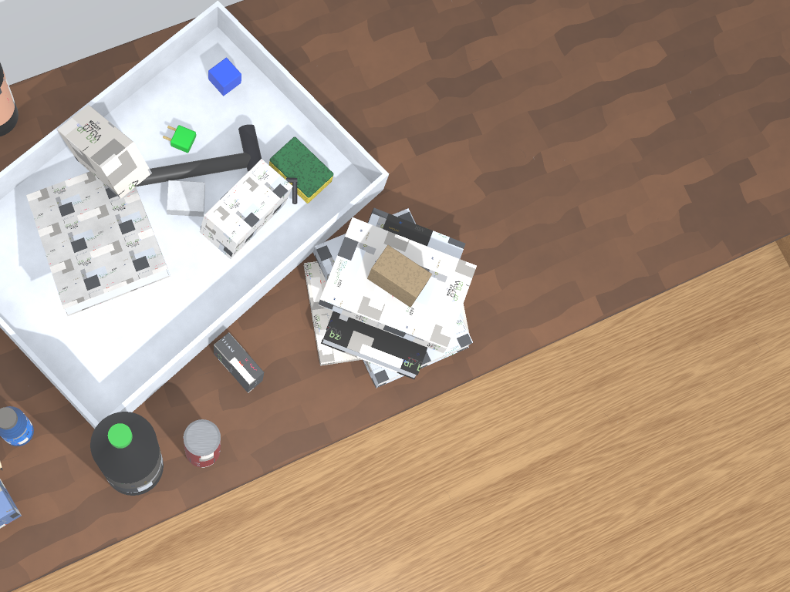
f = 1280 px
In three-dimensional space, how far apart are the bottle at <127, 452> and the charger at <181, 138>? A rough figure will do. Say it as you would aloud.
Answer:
sixty centimetres
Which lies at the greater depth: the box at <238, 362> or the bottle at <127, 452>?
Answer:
the box
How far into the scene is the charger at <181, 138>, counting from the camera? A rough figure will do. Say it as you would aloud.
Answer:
two hundred six centimetres
